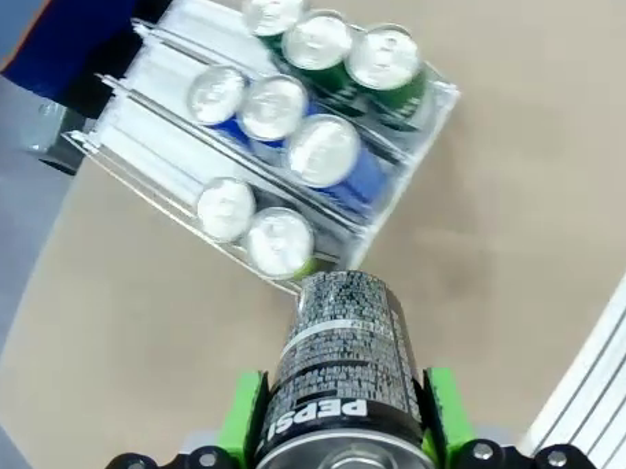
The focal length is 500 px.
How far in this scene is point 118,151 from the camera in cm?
56.6

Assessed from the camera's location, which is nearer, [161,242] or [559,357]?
[559,357]

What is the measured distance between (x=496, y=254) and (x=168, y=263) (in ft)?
1.119

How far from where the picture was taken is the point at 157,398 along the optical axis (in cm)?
51.6

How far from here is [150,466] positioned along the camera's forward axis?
99 millimetres

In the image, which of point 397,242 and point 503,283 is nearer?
point 503,283

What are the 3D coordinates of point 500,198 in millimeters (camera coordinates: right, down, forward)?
(170, -33, 425)

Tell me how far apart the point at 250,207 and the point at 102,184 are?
30.4 centimetres

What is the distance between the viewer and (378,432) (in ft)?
0.333

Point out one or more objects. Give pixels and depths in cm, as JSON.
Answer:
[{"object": "black Pepsi can", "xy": [343, 416], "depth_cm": 10.6}]

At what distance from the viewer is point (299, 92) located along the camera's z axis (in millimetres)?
343

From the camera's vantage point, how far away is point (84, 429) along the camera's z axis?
0.548 meters

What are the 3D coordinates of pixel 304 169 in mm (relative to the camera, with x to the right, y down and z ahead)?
(-6, -44, 333)

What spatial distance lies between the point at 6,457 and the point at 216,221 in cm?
213.5

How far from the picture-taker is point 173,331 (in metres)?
0.518

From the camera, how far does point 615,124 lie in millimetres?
396

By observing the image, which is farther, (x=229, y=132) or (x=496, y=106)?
(x=496, y=106)

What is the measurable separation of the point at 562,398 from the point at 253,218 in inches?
15.97
